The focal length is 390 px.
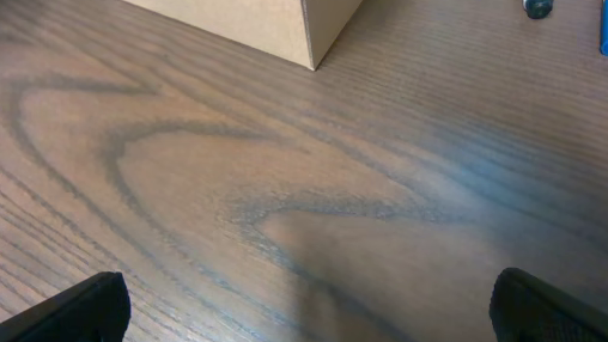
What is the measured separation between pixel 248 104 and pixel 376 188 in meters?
0.09

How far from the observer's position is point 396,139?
20.9 centimetres

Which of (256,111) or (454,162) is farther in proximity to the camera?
(256,111)

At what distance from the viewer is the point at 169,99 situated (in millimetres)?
240

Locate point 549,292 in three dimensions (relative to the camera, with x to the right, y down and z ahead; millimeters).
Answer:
(50, 24, 78)

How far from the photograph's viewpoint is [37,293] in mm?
195

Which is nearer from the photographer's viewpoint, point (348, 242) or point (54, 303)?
point (54, 303)

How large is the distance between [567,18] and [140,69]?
272 millimetres

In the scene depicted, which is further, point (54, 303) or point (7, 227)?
point (7, 227)

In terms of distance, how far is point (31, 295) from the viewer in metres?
0.20

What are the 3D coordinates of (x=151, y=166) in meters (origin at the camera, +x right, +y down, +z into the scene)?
(-0.086, -0.003, 0.220)

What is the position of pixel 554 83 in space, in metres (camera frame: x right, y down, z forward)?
(0.140, -0.049, 0.213)

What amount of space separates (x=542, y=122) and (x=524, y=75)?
0.104 ft

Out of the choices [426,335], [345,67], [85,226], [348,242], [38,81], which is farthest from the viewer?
[38,81]

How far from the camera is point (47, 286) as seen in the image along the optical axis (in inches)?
7.72

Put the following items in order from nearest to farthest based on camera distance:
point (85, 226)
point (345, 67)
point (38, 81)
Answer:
point (85, 226)
point (345, 67)
point (38, 81)

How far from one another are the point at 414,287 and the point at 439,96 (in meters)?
0.11

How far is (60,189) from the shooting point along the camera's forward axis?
8.68 inches

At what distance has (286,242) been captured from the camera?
192 mm

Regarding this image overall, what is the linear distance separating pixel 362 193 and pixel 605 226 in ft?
0.37

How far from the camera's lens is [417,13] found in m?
0.25

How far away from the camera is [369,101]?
22.2 centimetres

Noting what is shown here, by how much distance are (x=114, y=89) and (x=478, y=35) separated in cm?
23.3
